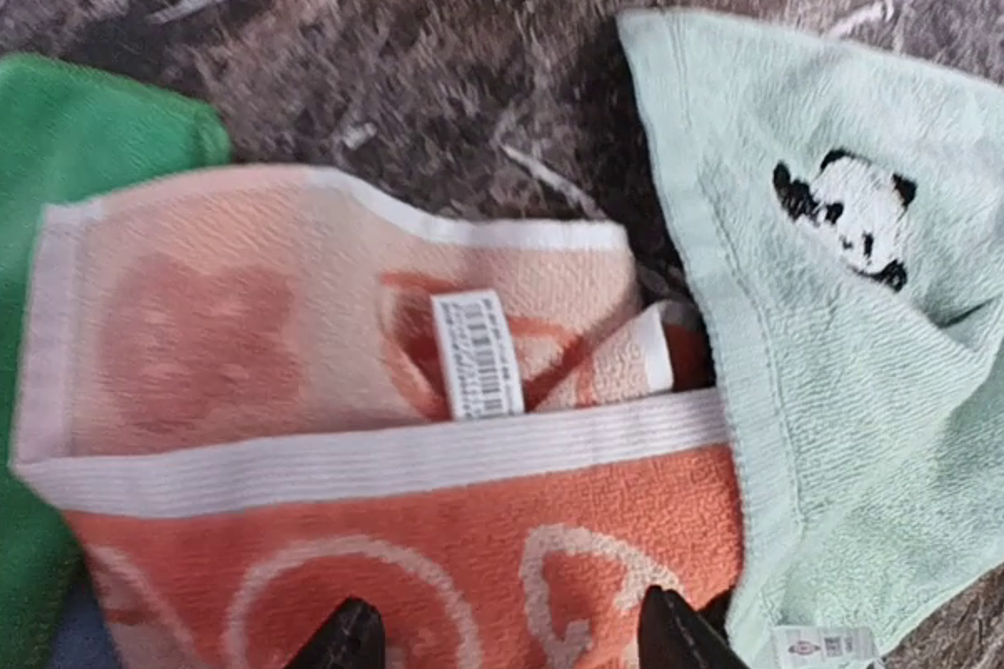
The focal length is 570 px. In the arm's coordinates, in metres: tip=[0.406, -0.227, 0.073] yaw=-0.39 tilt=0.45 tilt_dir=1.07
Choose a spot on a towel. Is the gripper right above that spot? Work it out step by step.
Towel: pixel (69, 134)
Spot straight below the gripper: (508, 598)
Offset right in the picture: about -0.129 m
Offset up in the picture: about 0.114 m
Picture right, in the arm's axes = (cos(yaw), sin(yaw)) = (cos(-0.39), sin(-0.39)) = (0.925, -0.380)
Picture up, in the arm's axes = (-sin(yaw), cos(yaw)) = (0.380, 0.925)
Move = offset right * picture right + offset up * picture up = -0.129 * (0.925, -0.380) + 0.114 * (0.380, 0.925) = (-0.076, 0.154) m
New position = tip + move = (0.406, -0.227) + (-0.076, 0.154) = (0.330, -0.073) m
Distance to move = sqrt((-0.076)^2 + 0.154^2) = 0.172 m
Lined up (within 0.02 m)? 0.172 >= 0.02, so no
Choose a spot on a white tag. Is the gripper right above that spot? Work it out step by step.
White tag: pixel (484, 387)
Spot straight below the gripper: (508, 598)
Offset right in the picture: about -0.004 m
Offset up in the picture: about 0.041 m
Picture right, in the arm's axes = (cos(yaw), sin(yaw)) = (cos(-0.39), sin(-0.39)) = (0.925, -0.380)
Picture up, in the arm's axes = (-sin(yaw), cos(yaw)) = (0.380, 0.925)
Move = offset right * picture right + offset up * picture up = -0.004 * (0.925, -0.380) + 0.041 * (0.380, 0.925) = (0.012, 0.039) m
New position = tip + move = (0.406, -0.227) + (0.012, 0.039) = (0.418, -0.188) m
Distance to move = sqrt(0.012^2 + 0.039^2) = 0.041 m
Lined up (within 0.02 m)? 0.041 >= 0.02, so no
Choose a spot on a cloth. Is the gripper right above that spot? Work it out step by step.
Cloth: pixel (854, 191)
Spot straight below the gripper: (508, 598)
Offset right in the picture: about 0.107 m
Offset up in the picture: about 0.092 m
Picture right, in the arm's axes = (cos(yaw), sin(yaw)) = (cos(-0.39), sin(-0.39)) = (0.925, -0.380)
Picture up, in the arm's axes = (-sin(yaw), cos(yaw)) = (0.380, 0.925)
Move = offset right * picture right + offset up * picture up = 0.107 * (0.925, -0.380) + 0.092 * (0.380, 0.925) = (0.134, 0.044) m
New position = tip + move = (0.406, -0.227) + (0.134, 0.044) = (0.540, -0.183) m
Distance to move = sqrt(0.134^2 + 0.044^2) = 0.141 m
Lined up (within 0.02 m)? 0.141 >= 0.02, so no
